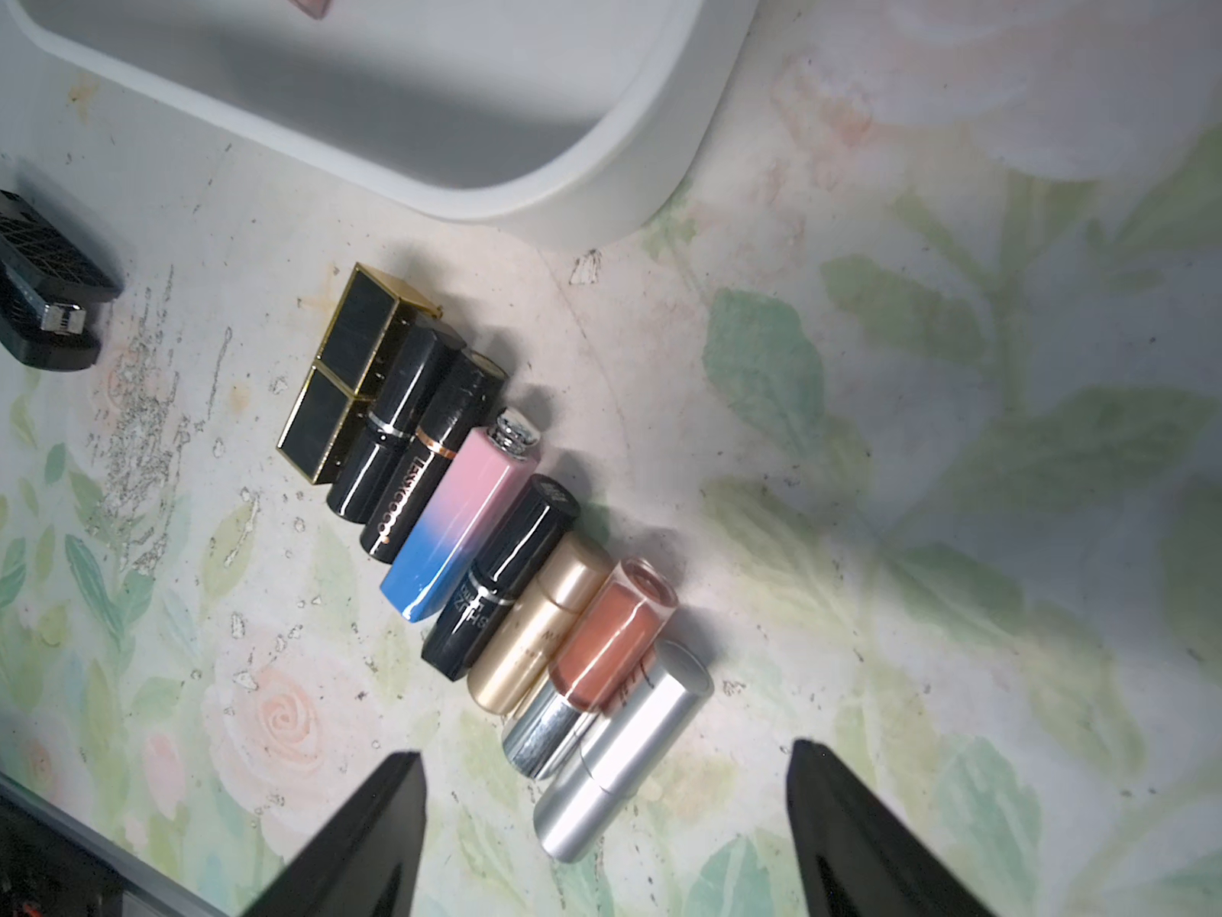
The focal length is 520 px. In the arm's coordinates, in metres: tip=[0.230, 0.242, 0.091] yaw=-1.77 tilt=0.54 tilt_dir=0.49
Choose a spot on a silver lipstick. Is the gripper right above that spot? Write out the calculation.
Silver lipstick: at (648, 731)
Going straight down, the gripper lands at: (684, 625)
Error right in the image ~ -0.007 m
Error up in the image ~ -0.026 m
Image right, in the arm's axes = (cos(yaw), sin(yaw)) = (cos(-1.77), sin(-1.77)) = (-0.198, -0.980)
Image up, in the arm's axes = (-sin(yaw), cos(yaw)) = (0.980, -0.198)
Move = error right * image right + error up * image up = -0.007 * (-0.198, -0.980) + (-0.026) * (0.980, -0.198) = (-0.024, 0.012) m
Goal = tip + move = (0.230, 0.242) + (-0.024, 0.012) = (0.206, 0.254) m
Distance to move = sqrt((-0.024)**2 + 0.012**2) = 0.027 m
Lined up (within 0.02 m)? 0.027 >= 0.02, so no
